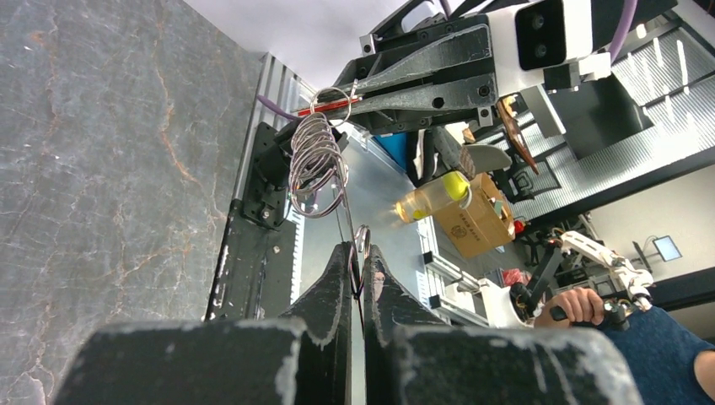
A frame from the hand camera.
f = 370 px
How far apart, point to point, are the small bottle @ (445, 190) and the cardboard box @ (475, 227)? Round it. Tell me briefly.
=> Roughly 2.3m.
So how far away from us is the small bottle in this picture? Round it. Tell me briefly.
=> Around 0.8m.
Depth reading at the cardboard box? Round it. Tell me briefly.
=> Somewhere near 3.0m.
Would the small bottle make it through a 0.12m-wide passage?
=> Yes
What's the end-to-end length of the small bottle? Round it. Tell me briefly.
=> Around 0.2m long.
